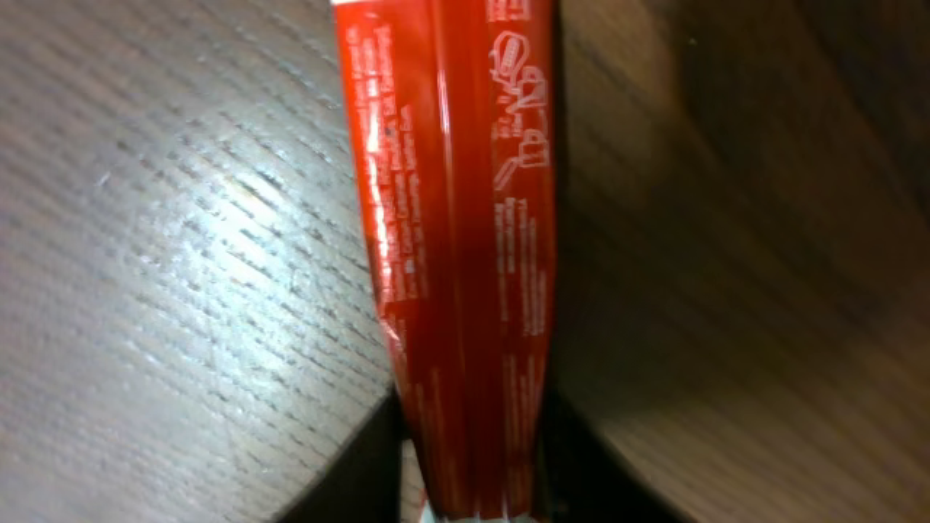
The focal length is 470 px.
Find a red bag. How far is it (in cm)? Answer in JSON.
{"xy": [446, 60], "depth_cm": 6.2}
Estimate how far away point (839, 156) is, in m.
0.077
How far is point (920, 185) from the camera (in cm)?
7.9
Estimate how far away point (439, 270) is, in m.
0.070
